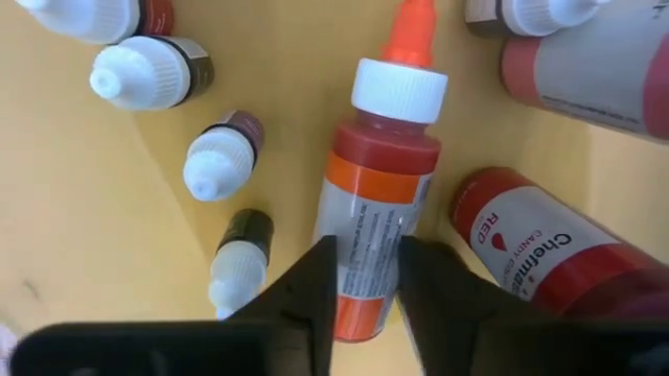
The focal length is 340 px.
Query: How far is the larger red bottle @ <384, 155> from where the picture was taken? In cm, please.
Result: Roughly 9.4 cm from the viewpoint.
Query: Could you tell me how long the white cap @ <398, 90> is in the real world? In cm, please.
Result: 2.6 cm.
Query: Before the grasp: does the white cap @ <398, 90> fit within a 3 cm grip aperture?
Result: yes
